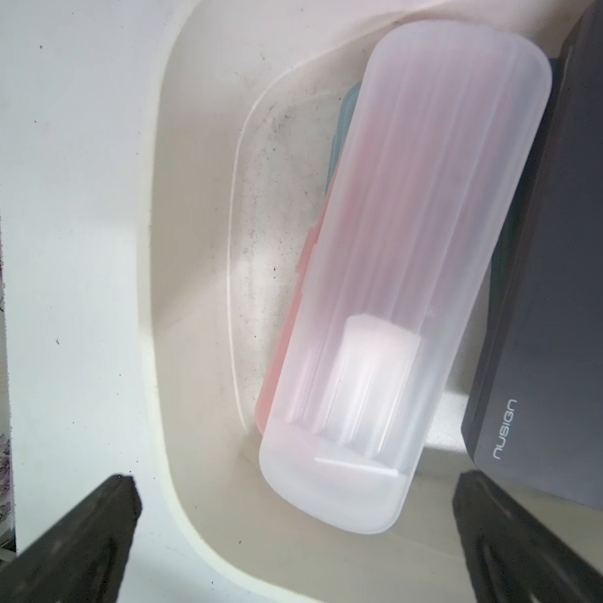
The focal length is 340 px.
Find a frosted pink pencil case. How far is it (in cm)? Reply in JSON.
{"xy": [395, 261], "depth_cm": 15.3}
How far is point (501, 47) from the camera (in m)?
0.135
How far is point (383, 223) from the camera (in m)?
0.154
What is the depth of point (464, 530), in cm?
9.2
